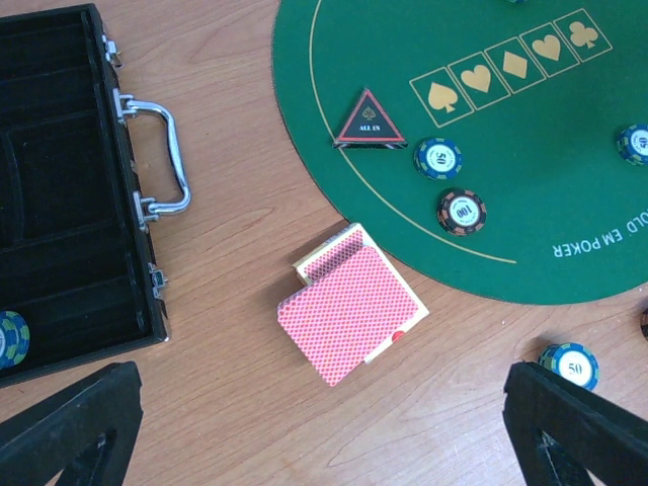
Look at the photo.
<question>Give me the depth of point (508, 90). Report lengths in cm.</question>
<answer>Roughly 38.9 cm.</answer>
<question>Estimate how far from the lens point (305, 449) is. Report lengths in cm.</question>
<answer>Maybe 29.9 cm.</answer>
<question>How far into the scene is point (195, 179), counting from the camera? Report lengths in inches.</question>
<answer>Roughly 13.5 in.</answer>
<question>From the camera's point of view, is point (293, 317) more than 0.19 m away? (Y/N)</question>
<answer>Y.</answer>
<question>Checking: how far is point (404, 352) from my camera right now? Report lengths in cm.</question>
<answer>That's 32.3 cm.</answer>
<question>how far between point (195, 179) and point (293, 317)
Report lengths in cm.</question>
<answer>Best guess: 15.0 cm.</answer>
